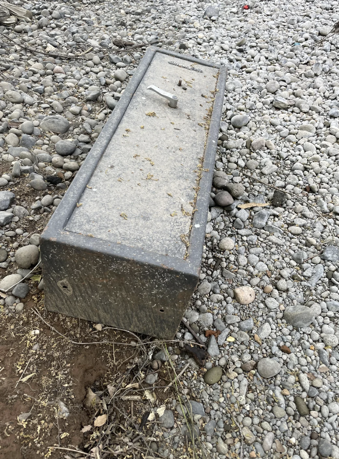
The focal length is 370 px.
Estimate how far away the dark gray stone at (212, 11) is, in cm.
545.7
